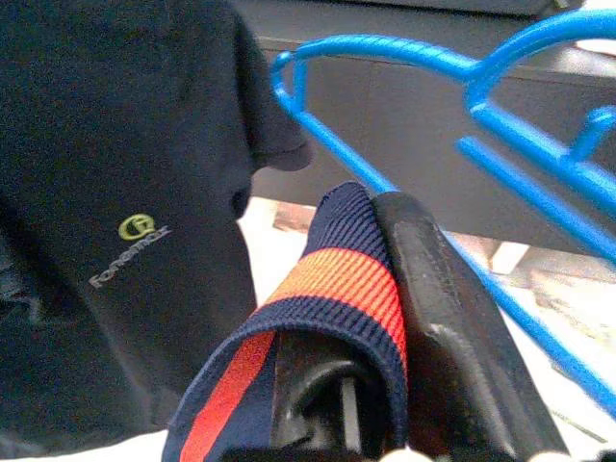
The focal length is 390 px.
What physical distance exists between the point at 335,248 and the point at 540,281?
42.25 inches

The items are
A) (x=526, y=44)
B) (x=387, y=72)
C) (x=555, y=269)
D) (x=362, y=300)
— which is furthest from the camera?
(x=555, y=269)

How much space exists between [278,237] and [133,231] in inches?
28.93

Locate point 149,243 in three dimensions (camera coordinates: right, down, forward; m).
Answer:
(-0.132, 0.016, 0.321)

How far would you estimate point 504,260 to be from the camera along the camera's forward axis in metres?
0.925

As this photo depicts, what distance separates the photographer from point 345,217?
0.075m

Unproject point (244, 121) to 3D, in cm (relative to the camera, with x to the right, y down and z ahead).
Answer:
(-5.7, -9.1, 34.7)

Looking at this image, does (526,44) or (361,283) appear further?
(526,44)

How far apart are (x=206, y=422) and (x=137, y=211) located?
247mm

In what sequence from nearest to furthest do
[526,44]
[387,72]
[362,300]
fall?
[362,300] < [526,44] < [387,72]

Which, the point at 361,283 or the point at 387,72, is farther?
the point at 387,72

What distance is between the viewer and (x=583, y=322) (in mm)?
895

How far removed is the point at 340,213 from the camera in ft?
0.253

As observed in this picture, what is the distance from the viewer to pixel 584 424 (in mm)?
749

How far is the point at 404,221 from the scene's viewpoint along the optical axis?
0.240ft

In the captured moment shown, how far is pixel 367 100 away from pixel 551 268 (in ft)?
2.407

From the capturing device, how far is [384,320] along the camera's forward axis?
0.057 m

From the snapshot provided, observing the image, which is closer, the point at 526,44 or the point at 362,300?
the point at 362,300

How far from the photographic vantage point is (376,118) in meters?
0.600

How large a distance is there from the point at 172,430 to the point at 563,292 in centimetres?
108.8

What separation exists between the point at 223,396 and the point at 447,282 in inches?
2.03

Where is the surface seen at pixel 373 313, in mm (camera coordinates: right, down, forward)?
(9, 13, 56)

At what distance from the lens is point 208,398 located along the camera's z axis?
0.266 ft
